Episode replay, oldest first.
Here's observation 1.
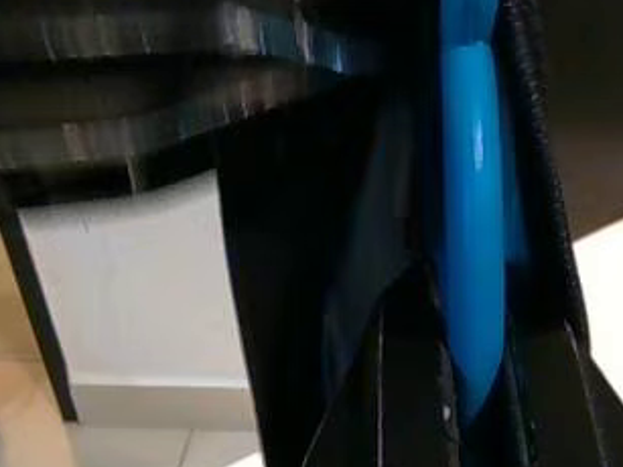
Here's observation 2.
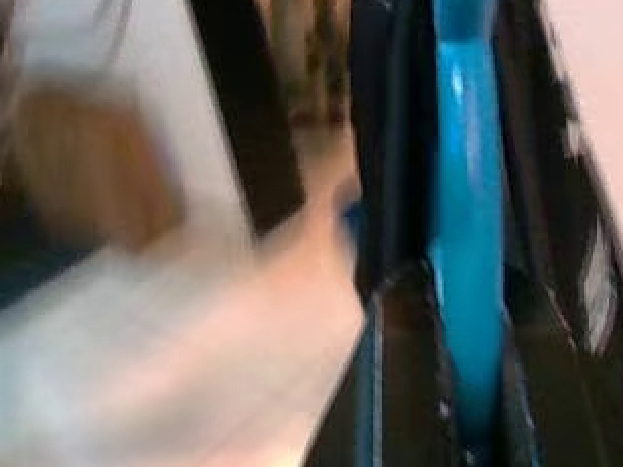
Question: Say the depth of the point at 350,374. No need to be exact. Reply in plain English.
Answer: The point at 350,374 has a depth from the camera of 78 millimetres.

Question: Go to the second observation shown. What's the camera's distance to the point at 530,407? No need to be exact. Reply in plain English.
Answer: The point at 530,407 lies at roughly 72 millimetres from the camera.

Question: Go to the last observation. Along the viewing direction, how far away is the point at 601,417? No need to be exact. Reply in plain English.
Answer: The distance from the camera to the point at 601,417 comes out to 72 millimetres.

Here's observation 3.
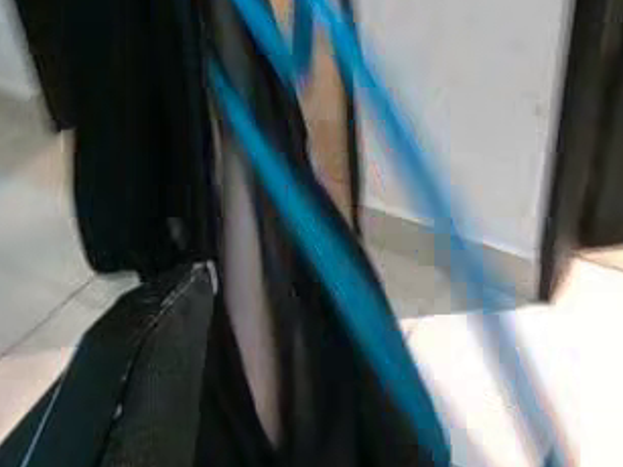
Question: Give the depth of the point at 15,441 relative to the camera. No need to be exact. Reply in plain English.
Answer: Relative to the camera, the point at 15,441 sits at a depth of 81 millimetres.

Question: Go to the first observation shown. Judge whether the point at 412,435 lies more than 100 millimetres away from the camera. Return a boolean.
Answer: false

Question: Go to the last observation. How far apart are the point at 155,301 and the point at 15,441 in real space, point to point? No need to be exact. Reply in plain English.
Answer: The straight-line distance between the point at 155,301 and the point at 15,441 is 23 millimetres.

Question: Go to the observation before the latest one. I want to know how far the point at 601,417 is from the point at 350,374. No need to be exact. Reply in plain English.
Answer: A string stretched from the point at 601,417 to the point at 350,374 would measure 23 millimetres.

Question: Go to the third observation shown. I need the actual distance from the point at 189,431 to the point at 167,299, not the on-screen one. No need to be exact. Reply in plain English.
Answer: The vector from the point at 189,431 to the point at 167,299 has a length of 16 millimetres.

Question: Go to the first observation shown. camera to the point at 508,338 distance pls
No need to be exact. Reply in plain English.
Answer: In camera coordinates, the point at 508,338 has a depth of 80 millimetres.

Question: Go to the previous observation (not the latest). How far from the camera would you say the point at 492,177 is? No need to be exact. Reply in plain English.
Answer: The depth of the point at 492,177 is 85 millimetres.

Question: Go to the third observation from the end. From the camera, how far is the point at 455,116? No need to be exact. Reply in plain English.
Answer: From the look of it, the point at 455,116 is 82 millimetres from the camera.

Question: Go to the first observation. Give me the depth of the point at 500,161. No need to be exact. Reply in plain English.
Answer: Seen from the camera, the point at 500,161 lies at a depth of 81 millimetres.

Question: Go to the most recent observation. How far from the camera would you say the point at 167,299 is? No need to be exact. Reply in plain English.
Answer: The point at 167,299 appears at a camera distance of 99 millimetres.

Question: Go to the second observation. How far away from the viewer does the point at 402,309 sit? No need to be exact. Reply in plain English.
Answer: Looking through the camera, the point at 402,309 is about 84 millimetres away.

